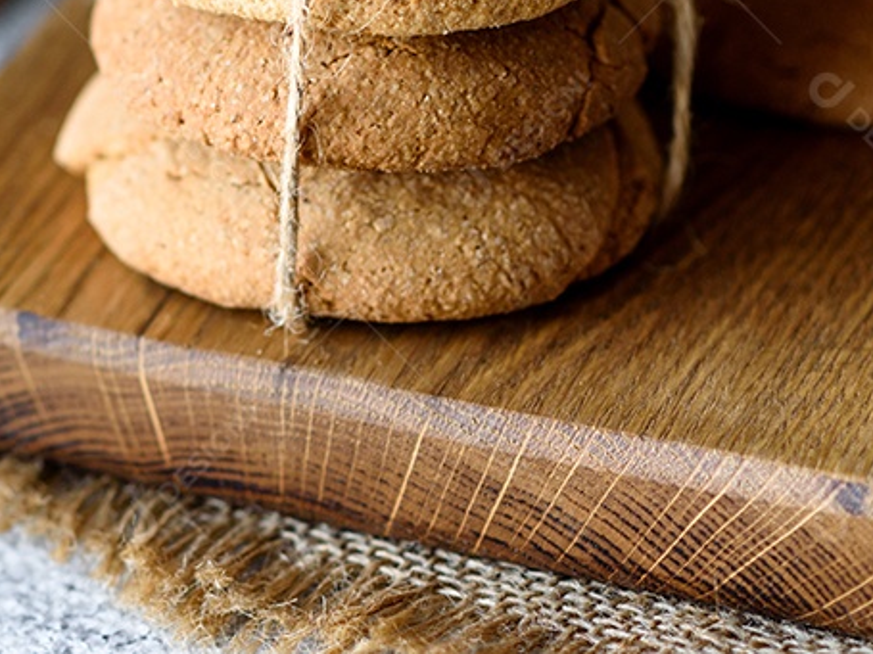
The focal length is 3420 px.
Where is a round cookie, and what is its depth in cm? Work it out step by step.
Location: (363, 219)
Opposite edges: (89, 208), (645, 229)
Size in pixels = √((645 - 89)² + (229 - 208)²) = 556 px
Physical size ≈ 6.5 cm
Depth = focal length · physical size / size in pixels = 3420 · 6.5 / 556 = 40.0 cm
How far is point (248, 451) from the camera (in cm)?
39.8
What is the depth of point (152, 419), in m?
0.401
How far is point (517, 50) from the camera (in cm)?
39.4
